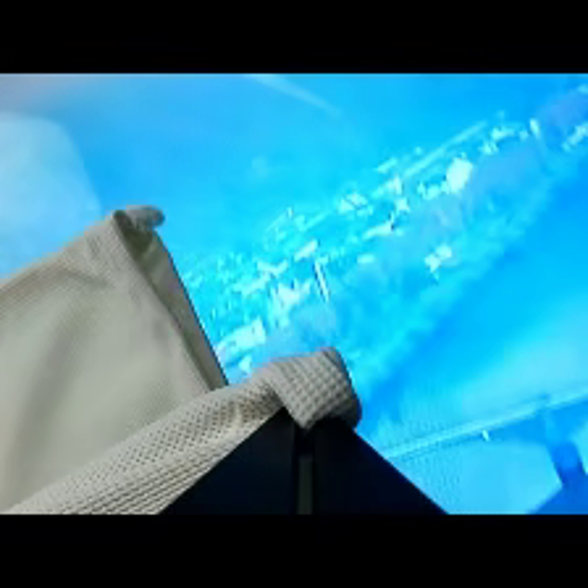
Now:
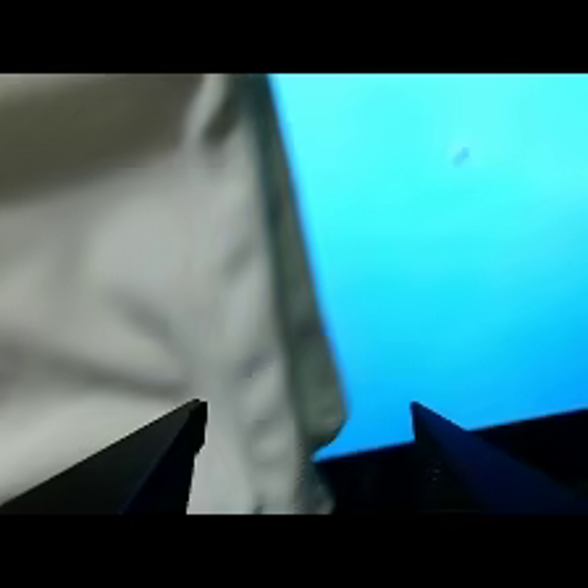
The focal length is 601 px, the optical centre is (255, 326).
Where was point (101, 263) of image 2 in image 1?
out of view
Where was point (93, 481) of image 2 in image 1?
on the gripper
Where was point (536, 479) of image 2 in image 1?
on the gripper
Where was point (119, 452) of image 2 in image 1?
on the gripper
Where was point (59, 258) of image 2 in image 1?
out of view
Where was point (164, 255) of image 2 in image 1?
out of view
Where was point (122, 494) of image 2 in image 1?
on the gripper
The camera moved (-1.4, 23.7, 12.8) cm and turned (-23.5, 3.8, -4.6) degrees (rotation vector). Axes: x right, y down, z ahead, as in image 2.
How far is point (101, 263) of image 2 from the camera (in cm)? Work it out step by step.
In image 1: out of view, so can't triangulate
Depth by eye ≈ 25.6 cm
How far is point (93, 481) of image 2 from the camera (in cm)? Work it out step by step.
In image 1: it moves with the camera, so can't triangulate
Depth by eye ≈ 11.5 cm
